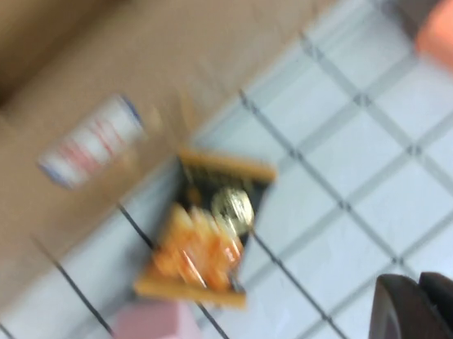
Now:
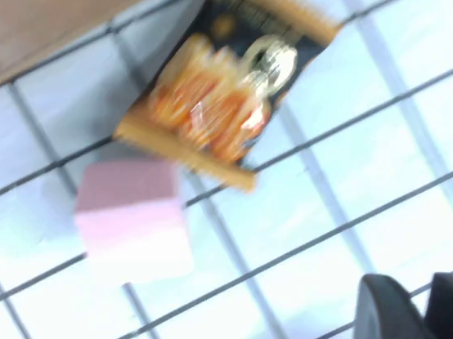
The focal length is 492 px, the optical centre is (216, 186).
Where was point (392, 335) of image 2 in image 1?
on the gripper
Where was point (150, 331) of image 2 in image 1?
out of view
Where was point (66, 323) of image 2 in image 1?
out of view
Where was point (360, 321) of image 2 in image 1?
on the gripper
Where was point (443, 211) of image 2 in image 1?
hidden
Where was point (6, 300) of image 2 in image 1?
out of view
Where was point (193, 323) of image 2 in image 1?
out of view
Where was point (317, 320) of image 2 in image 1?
out of view
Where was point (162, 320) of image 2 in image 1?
out of view
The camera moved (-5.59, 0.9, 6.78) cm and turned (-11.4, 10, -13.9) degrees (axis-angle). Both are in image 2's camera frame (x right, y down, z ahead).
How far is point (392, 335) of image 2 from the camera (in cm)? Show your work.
Same point in image 1: it moves with the camera, so can't triangulate
Estimated depth ~ 8.4 cm
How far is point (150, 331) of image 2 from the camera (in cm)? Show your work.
Same point in image 1: out of view, so can't triangulate
Estimated depth ~ 21.8 cm
